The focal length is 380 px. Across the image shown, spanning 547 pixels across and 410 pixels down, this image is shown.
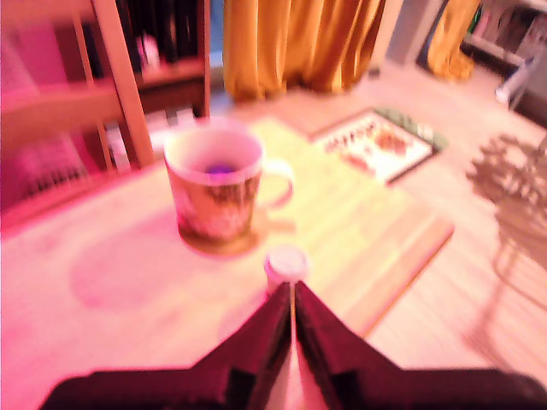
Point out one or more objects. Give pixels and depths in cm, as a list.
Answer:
- patterned rug (376, 145): 178.2 cm
- table (103, 273): 31.0 cm
- capsule (286, 264): 28.3 cm
- cup (218, 183): 28.9 cm

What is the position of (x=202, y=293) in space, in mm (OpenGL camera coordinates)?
(-58, -68, -306)

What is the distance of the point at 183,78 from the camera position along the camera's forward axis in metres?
1.306

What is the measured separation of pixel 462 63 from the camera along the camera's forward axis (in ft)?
8.040

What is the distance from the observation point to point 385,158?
1.717 metres

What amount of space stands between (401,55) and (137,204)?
8.012 feet

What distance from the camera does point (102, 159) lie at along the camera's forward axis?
50.78 inches

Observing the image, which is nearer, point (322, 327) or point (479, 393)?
point (479, 393)

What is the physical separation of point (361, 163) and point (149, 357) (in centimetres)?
149.9

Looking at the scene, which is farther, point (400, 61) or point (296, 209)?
point (400, 61)

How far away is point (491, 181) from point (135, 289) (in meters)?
1.753

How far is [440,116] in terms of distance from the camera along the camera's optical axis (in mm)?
2061

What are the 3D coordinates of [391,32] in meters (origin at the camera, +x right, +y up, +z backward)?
(0.644, 0.985, -2.161)

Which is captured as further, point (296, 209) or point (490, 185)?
point (490, 185)

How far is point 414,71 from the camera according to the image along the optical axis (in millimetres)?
2448

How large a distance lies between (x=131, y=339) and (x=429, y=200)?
1469 millimetres

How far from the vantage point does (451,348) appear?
1.087m

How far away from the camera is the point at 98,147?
127.2 centimetres
